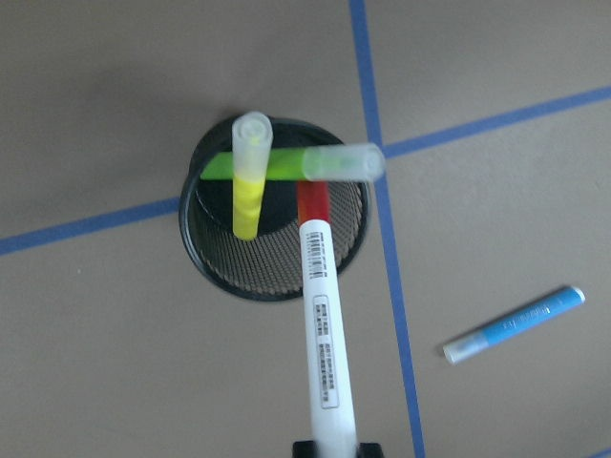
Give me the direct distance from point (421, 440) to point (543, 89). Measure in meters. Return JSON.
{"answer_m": 0.317}
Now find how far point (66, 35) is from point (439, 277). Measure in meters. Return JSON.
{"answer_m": 0.301}
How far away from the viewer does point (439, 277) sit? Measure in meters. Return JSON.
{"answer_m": 0.355}
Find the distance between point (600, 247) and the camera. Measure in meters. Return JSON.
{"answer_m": 0.386}
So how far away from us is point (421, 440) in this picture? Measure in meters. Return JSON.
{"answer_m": 0.409}
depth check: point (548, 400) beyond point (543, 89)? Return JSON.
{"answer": true}
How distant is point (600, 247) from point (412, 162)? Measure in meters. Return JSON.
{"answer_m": 0.203}
